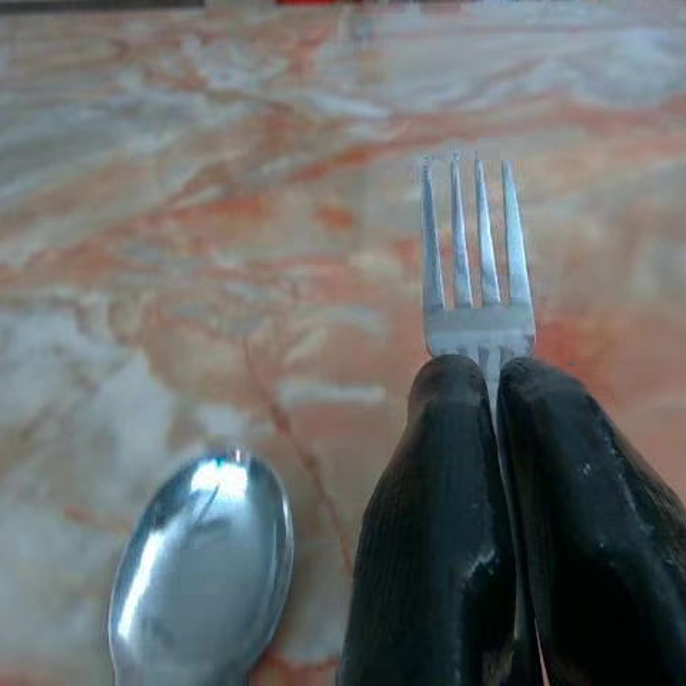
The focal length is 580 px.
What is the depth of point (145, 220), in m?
0.281
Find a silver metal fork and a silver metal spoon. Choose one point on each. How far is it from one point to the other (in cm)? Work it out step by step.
Silver metal fork: at (490, 332), depth ≈ 11.9 cm
Silver metal spoon: at (205, 572), depth ≈ 12.3 cm
Difference across the image ≈ 7.9 cm
Depth difference = 12.3 − 11.9 = 0.4 cm
Total distance = √(difference across the image² + depth difference²) = √(7.9² + 0.4²) = 7.9 cm
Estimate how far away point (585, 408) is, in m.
0.075
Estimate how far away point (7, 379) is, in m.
0.198
